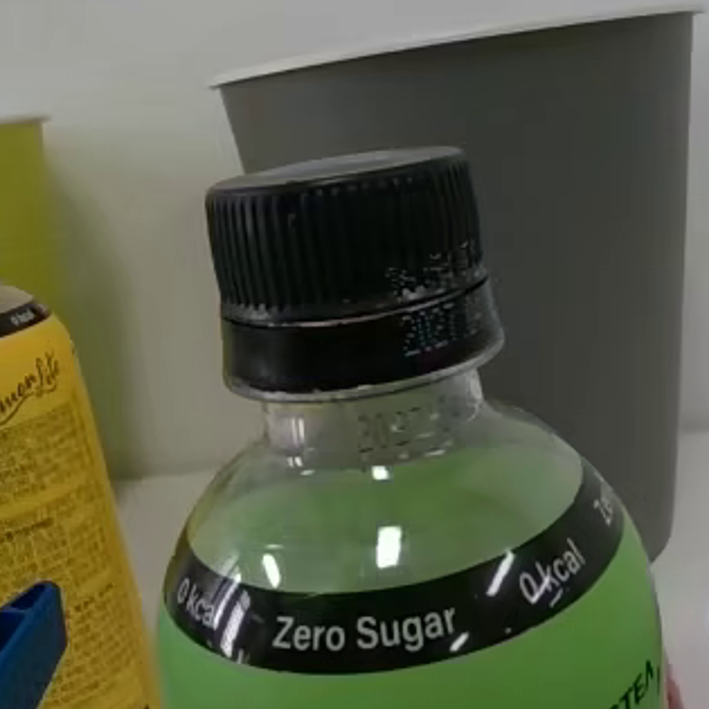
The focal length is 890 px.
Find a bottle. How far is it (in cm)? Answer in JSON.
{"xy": [415, 703], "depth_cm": 8.4}
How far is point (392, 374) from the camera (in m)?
0.091
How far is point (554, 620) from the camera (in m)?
0.089
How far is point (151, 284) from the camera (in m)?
0.530
